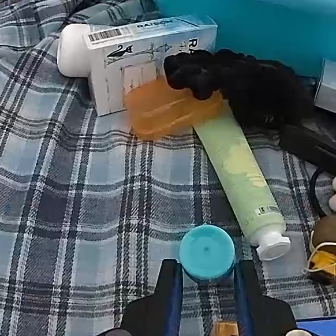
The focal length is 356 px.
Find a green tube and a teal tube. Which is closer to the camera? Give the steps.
Green tube: pixel (238, 169), depth ≈ 19.7 cm
Teal tube: pixel (207, 252), depth ≈ 12.3 cm
Depths: 12.3 < 19.7
Closer: teal tube
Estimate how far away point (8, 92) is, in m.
0.21
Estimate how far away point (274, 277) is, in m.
0.18
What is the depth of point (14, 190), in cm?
18.1
